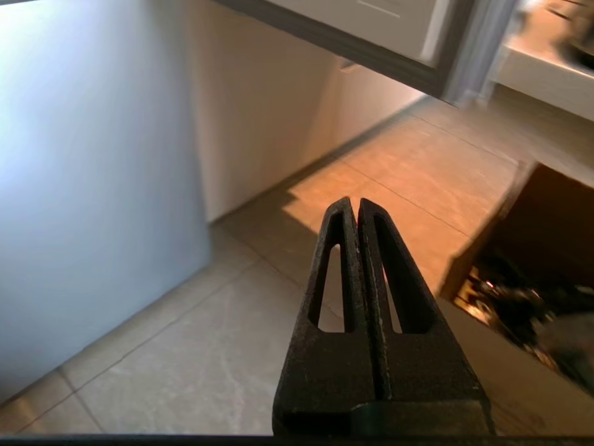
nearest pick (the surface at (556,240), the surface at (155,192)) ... The surface at (155,192)
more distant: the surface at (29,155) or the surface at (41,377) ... The surface at (41,377)
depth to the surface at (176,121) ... 852mm
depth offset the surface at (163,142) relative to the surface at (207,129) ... -165mm
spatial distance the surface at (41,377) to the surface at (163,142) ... 625mm
